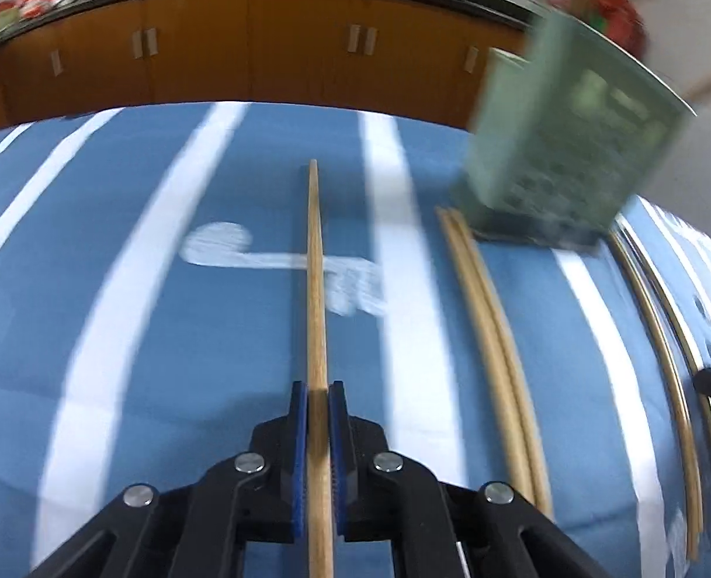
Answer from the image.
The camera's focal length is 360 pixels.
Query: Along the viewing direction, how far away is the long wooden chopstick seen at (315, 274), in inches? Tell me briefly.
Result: The long wooden chopstick seen at (315, 274) sits about 6.4 inches away.
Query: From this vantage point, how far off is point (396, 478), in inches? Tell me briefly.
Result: I'd say 2.8 inches.
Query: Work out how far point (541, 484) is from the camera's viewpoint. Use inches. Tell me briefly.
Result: I'd estimate 4.5 inches.
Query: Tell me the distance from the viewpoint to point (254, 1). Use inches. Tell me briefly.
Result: 34.1 inches.
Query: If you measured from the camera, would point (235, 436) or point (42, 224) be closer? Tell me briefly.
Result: Going with point (235, 436).
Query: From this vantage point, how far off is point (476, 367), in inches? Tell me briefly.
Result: 6.0 inches or so.
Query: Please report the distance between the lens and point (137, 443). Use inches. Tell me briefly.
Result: That's 4.0 inches.
